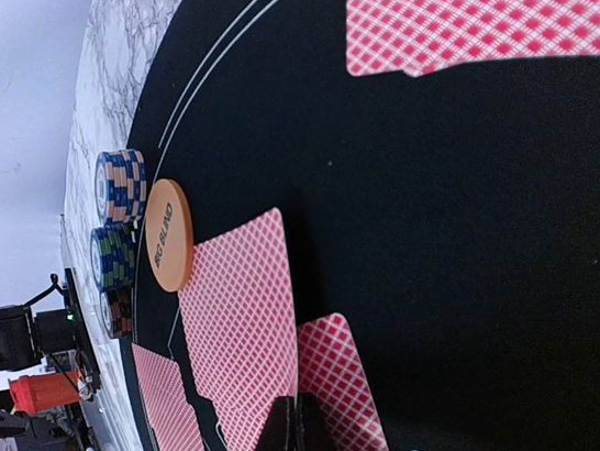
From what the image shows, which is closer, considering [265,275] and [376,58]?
[376,58]

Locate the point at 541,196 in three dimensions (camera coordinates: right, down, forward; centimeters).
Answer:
(3.8, -0.4, 5.1)

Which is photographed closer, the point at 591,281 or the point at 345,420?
the point at 591,281

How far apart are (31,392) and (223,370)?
82.8cm

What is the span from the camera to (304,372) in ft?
0.316

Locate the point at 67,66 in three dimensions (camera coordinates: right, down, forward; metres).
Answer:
(-0.329, -0.225, 0.434)

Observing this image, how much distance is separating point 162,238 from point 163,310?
0.138ft

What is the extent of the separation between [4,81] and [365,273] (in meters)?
0.572

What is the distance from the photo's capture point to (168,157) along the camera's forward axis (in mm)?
157

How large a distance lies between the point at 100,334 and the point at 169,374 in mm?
223

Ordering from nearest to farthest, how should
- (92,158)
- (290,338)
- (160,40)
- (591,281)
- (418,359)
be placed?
(591,281) < (418,359) < (290,338) < (160,40) < (92,158)

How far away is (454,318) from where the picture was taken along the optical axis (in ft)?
0.210

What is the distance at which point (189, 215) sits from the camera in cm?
14.1

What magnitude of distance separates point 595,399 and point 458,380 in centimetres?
2.6

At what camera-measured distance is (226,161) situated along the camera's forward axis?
0.119 metres

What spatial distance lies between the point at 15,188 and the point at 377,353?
65.6cm

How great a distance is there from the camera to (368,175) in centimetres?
7.7

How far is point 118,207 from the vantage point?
0.175 metres

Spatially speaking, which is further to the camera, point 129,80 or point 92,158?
point 92,158

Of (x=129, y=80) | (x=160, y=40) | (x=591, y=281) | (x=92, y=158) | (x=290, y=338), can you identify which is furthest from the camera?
(x=92, y=158)

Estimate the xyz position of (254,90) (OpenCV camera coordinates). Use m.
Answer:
(-0.013, -0.039, 0.105)

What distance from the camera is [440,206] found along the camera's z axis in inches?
2.56

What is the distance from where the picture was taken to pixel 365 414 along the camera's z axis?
8.1 cm
